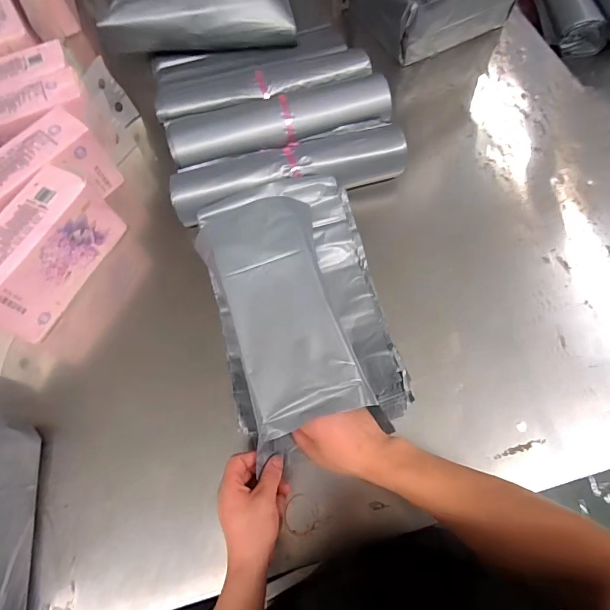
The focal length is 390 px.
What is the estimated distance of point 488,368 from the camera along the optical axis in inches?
22.73

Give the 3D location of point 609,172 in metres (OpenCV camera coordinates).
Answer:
(0.555, -0.242, 0.713)

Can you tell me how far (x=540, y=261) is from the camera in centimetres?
66.5

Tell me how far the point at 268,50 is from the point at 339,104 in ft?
0.91

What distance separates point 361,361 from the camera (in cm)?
54.2

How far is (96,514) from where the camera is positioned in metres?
0.52

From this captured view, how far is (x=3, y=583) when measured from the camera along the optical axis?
0.46 metres

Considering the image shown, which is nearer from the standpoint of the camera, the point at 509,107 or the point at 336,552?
the point at 336,552

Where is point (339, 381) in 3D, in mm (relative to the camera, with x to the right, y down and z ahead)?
(41, 91, 464)

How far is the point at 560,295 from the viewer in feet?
2.07

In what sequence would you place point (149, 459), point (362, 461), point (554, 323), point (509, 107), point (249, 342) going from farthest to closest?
point (509, 107) > point (554, 323) > point (149, 459) > point (249, 342) > point (362, 461)

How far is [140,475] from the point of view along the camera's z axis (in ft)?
1.74

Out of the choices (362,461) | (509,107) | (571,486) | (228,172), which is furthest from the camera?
(571,486)

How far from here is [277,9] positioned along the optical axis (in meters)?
0.80

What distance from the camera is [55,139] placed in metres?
0.64

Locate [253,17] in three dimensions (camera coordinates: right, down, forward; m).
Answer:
(-0.107, -0.597, 0.813)

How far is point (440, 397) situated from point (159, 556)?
1.403 ft

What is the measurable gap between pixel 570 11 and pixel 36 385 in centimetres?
141.0

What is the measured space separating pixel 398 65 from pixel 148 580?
1045 millimetres

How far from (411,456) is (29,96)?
851mm

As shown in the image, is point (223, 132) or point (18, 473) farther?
point (223, 132)

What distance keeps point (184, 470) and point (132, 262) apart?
41.3 cm
